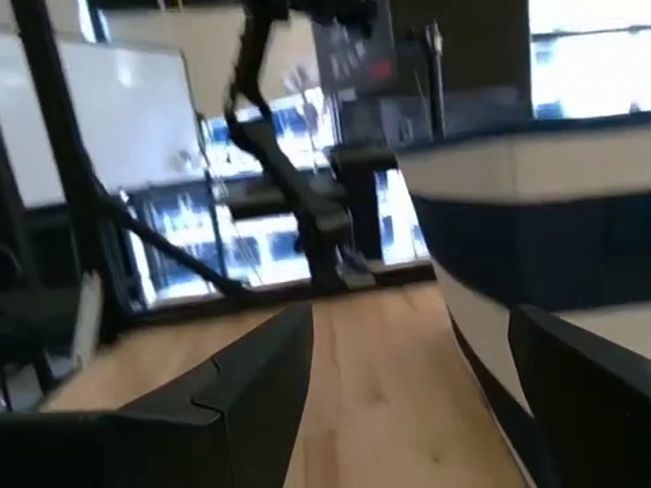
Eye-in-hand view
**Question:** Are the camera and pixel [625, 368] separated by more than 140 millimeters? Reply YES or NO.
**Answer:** NO.

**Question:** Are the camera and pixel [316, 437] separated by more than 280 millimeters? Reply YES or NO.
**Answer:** YES.

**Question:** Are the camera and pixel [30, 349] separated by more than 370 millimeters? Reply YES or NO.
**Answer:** YES.

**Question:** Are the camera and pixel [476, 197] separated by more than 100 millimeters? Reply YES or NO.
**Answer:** YES.

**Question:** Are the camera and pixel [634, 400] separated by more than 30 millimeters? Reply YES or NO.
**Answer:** YES.

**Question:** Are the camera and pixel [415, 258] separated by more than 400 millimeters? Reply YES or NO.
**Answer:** YES.

